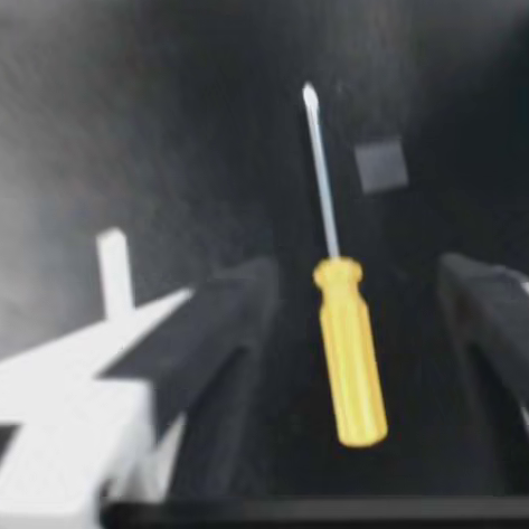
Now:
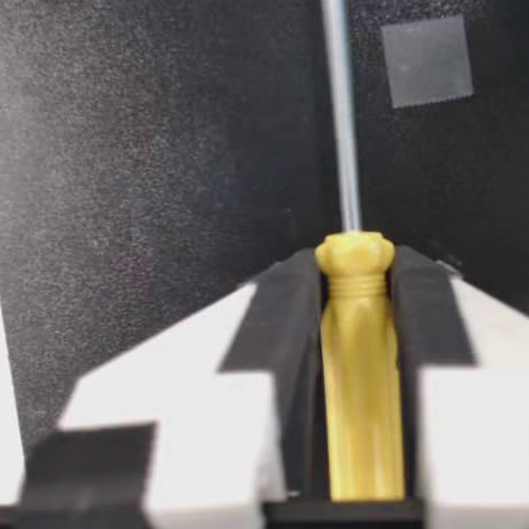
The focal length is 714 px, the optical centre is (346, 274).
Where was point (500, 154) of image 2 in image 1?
[426, 216]
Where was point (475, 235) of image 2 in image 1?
[415, 263]
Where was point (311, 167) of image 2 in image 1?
[316, 226]
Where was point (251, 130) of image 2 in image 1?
[281, 206]
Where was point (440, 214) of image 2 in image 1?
[393, 251]
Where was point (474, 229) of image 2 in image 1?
[414, 260]
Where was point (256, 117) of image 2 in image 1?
[284, 199]
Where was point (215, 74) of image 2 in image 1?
[261, 176]
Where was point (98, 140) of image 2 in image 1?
[194, 214]
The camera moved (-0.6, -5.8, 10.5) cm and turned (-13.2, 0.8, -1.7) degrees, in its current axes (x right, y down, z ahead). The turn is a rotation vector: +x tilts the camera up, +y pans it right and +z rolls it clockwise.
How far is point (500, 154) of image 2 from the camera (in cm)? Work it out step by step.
In image 1: (426, 216)
Lens distortion: small
With the camera's turn undone = (426, 216) rotated by (13.2, -0.8, 1.7) degrees = (424, 47)
Shift in y = 47 - 154 = -107 px
Pixels from centre = 47 - 274 = -227 px
Depth = (focal length · move down - pixels from centre · move ahead) / shift = (714 · (-5.8) - (-227) · 10.5) / (-107) = (-4141.2 - (-2383.5)) / (-107) = -1757.7 / (-107) = 16.4 cm
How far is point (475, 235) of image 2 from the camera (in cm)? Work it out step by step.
In image 1: (415, 263)
Lens distortion: small
With the camera's turn undone = (415, 263) rotated by (13.2, -0.8, 1.7) degrees = (410, 97)
Shift in y = 97 - 235 = -138 px
Pixels from centre = 97 - 274 = -177 px
Depth = (focal length · move down - pixels from centre · move ahead) / shift = (714 · (-5.8) - (-177) · 10.5) / (-138) = (-4141.2 - (-1858.5)) / (-138) = -2282.7 / (-138) = 16.5 cm
